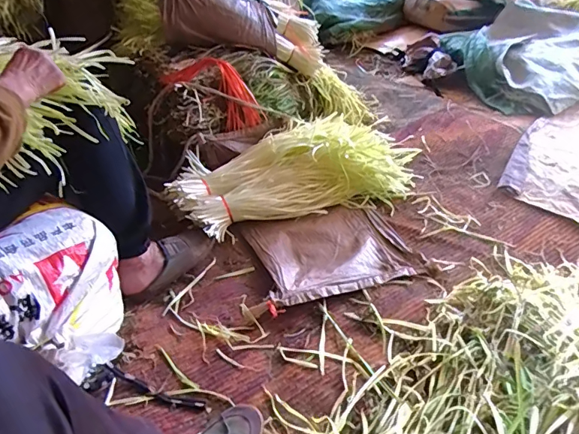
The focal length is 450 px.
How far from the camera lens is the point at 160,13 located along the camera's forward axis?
125.8cm

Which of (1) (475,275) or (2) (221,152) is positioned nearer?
(1) (475,275)

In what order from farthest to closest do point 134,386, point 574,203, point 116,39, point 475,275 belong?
1. point 116,39
2. point 574,203
3. point 475,275
4. point 134,386

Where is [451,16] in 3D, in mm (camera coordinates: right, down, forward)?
(789, -982, 2164)

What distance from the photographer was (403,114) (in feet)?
5.163

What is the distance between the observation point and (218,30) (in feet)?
4.238

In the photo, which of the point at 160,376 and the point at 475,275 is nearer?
the point at 160,376

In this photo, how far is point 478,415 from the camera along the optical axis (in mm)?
660

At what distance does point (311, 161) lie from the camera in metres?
1.127

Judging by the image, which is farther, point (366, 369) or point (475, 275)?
point (475, 275)

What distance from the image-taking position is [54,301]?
27.14 inches

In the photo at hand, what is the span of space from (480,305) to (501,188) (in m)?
0.462

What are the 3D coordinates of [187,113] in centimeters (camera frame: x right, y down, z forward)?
(-27.5, -27.9, 117.7)

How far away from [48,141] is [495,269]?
914 millimetres

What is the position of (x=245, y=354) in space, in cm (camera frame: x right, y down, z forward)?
(-8.3, 25.3, 83.1)

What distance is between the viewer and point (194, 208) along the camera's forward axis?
3.508 ft

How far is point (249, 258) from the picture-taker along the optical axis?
3.380ft

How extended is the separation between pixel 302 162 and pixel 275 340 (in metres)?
0.474

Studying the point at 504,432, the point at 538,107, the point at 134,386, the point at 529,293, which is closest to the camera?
the point at 504,432

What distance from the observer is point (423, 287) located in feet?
3.117

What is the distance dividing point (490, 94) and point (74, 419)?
1.702 meters

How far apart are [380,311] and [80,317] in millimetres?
547

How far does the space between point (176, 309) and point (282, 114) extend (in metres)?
0.658
